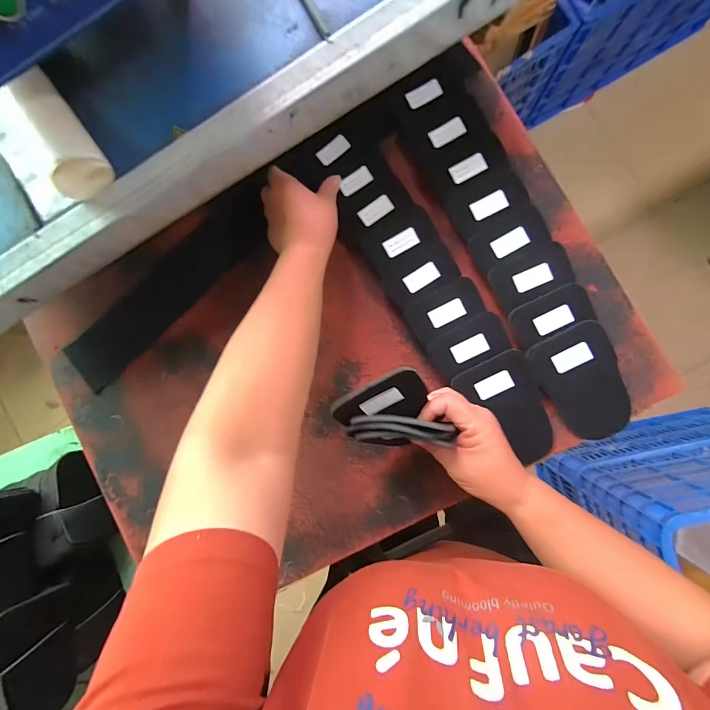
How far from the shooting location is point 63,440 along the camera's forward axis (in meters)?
0.574

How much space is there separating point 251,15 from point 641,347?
53.3 cm

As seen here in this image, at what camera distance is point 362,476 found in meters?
0.435

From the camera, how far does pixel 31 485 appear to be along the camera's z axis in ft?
1.640

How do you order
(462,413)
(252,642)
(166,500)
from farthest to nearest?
(462,413) → (166,500) → (252,642)

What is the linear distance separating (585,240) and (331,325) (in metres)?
0.316

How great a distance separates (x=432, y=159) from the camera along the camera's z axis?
1.368 ft

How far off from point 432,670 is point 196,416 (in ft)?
0.757

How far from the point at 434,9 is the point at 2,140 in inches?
17.12

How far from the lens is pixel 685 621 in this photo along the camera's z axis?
264 mm

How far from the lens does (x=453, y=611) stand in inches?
9.27

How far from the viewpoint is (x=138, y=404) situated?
0.473 m

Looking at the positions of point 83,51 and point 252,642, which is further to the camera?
point 83,51

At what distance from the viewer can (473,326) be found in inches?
16.04

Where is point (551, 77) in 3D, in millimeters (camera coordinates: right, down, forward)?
(533, -752, 932)

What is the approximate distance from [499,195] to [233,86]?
305mm

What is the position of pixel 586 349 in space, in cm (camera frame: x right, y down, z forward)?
(26.2, -0.6, 38.9)

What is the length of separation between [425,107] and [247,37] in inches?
8.30

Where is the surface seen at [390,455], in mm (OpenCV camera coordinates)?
(44, 126, 430)

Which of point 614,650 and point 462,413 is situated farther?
point 462,413

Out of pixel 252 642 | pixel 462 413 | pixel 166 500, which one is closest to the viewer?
pixel 252 642

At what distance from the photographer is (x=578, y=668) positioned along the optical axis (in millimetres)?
194
